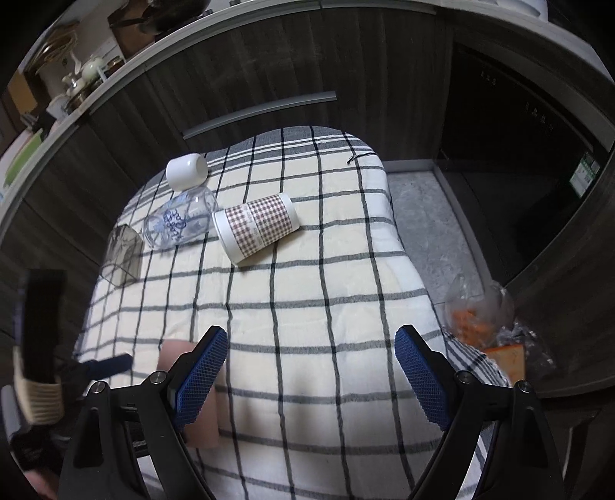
Which is at less depth: the spot at (219, 85) or the spot at (328, 276)? Answer in a sentence. Looking at the spot at (219, 85) and the spot at (328, 276), what sits nearer the lens is the spot at (328, 276).
Is the spot at (268, 149) or is the spot at (178, 411) the farther one from the camera? Answer in a sentence. Of the pair the spot at (268, 149) and the spot at (178, 411), the one farther out is the spot at (268, 149).
Find the distance between the spot at (387, 300) and the camera. [inches] Answer in a sentence. The distance between the lens and the spot at (387, 300) is 9.6 in.
which of the spot at (414, 438) and the spot at (405, 340) does the camera see from farther away
Answer in a sentence. Out of the spot at (414, 438) and the spot at (405, 340), the one further from the camera is the spot at (414, 438).
Q: distance between the spot at (219, 85) and the spot at (387, 300)? [inches] Answer in a sentence. The distance of the spot at (219, 85) from the spot at (387, 300) is about 31.9 in.
